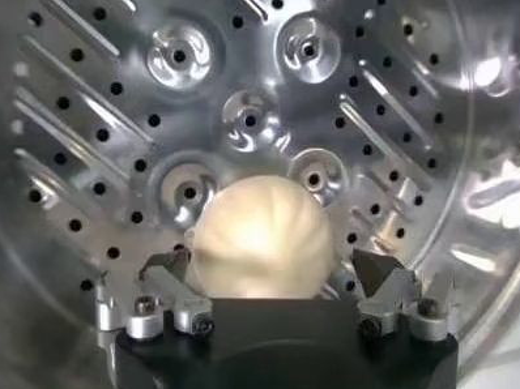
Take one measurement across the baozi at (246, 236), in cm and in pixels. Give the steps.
Physical size ≈ 8.1 cm
Opposite edges: (190, 236), (332, 236)
Apparent size = 332 − 190 = 142 px
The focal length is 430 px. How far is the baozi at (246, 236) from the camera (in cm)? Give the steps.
Distance from the camera = focal length × physical size / apparent size = 430 × 8.1 / 142 = 24.5 cm
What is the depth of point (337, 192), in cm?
25.3
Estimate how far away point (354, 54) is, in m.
0.246
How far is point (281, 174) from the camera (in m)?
0.243
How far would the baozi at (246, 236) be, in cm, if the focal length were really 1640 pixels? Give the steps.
Distance from the camera = focal length × physical size / apparent size = 1640 × 8.1 / 142 = 93.5 cm
